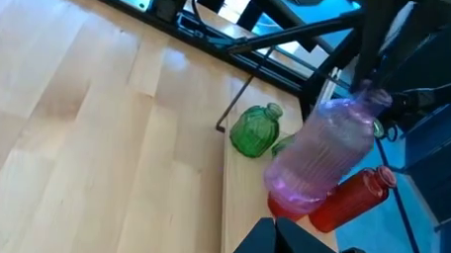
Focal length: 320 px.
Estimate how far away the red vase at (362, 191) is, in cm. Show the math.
Actual size ≈ 13.5 cm
Edges: (312, 222), (392, 173)
Size in pixels = √((392 − 312)² + (222 − 173)²) = 94 px
Distance from the camera = focal length × actual size ÷ size in pixels = 320 × 13.5 ÷ 94 = 46.0 cm
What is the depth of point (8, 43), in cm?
43.5
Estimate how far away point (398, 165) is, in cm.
286.8
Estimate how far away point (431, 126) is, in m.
2.929
